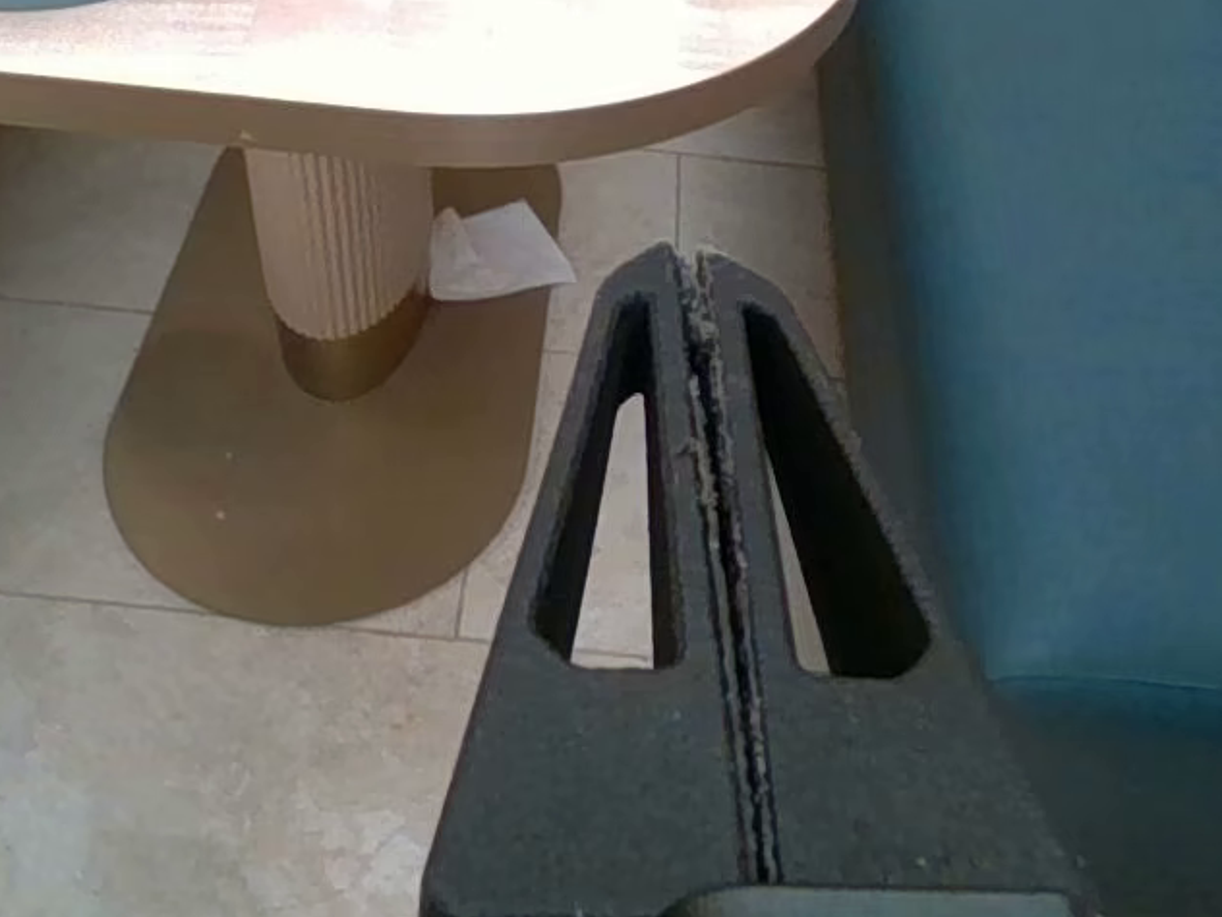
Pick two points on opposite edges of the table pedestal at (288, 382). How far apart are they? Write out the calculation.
Physical size ≈ 37.9 cm
Edges: (134, 365), (532, 409)
Apparent size = √((532 − 134)² + (409 − 365)²) = 400 px
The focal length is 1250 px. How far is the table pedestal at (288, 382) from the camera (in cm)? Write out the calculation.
Distance = focal length × physical size ÷ apparent size = 1250 × 37.9 ÷ 400 = 118.4 cm
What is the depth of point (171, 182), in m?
1.348
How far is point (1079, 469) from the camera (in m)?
0.650
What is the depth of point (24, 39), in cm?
36.8
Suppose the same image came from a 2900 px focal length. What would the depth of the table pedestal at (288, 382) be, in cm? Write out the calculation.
Distance = focal length × physical size ÷ apparent size = 2900 × 37.9 ÷ 400 = 274.8 cm
